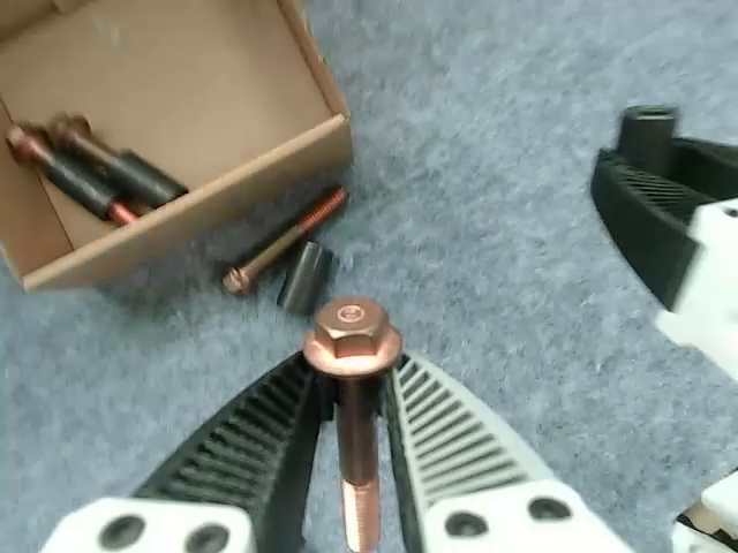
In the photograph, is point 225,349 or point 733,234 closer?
point 733,234

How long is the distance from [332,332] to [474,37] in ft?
0.70

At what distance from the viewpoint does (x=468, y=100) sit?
0.866 feet

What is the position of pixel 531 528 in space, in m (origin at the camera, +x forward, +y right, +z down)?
(0.068, 0.021, 0.033)

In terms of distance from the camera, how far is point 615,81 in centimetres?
26.3

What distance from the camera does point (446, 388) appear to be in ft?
0.34

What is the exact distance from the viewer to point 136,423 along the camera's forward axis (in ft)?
0.86

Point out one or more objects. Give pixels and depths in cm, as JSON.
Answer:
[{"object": "copper bolt", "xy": [353, 334], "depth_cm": 10.7}, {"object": "loose bolt", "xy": [286, 239], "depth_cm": 25.6}, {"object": "loose sleeve", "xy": [305, 277], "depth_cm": 25.0}, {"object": "cardboard box", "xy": [209, 186], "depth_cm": 21.4}, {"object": "grey carpet", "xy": [496, 150], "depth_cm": 26.4}]

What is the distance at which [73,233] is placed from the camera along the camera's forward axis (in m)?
0.27

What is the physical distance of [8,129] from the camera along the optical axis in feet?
0.84

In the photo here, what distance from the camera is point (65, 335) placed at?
26.5 cm

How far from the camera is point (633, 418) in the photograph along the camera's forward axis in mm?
260

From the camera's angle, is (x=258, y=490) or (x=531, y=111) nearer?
(x=258, y=490)

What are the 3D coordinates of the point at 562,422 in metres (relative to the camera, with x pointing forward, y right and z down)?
(0.261, 0.096, 0.073)

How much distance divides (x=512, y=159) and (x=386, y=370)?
18.6 centimetres

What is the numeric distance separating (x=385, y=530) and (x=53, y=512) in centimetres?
16.8

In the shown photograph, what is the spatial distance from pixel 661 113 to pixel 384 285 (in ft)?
0.46

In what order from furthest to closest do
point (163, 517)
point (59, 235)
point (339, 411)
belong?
point (59, 235) > point (339, 411) > point (163, 517)
